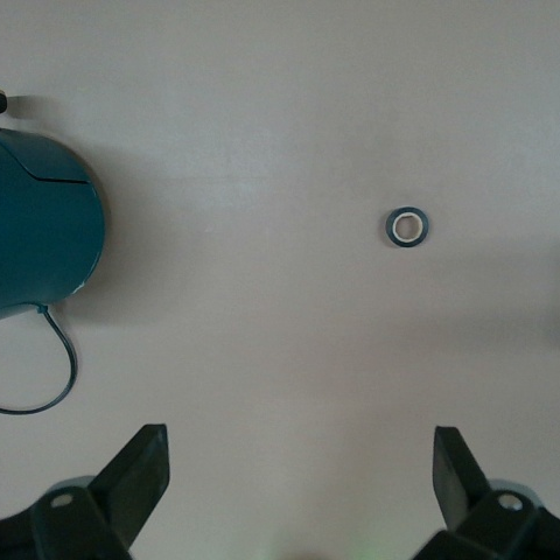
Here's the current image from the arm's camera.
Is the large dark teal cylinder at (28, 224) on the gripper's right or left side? Left
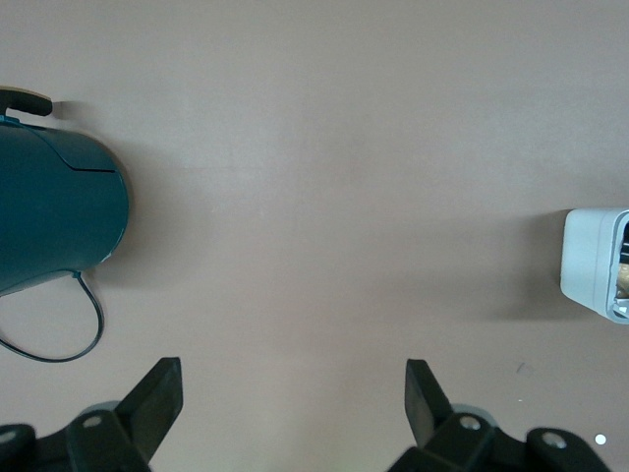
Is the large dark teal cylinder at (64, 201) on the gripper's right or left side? Left
